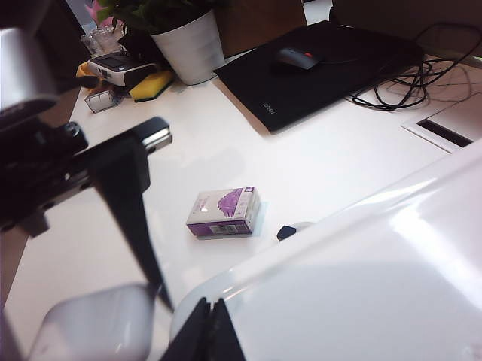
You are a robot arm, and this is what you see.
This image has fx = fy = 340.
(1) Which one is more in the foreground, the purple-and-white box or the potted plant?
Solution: purple-and-white box
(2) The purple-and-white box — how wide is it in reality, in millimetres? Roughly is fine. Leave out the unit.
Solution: 54
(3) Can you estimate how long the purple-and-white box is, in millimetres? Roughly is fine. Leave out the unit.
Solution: 80
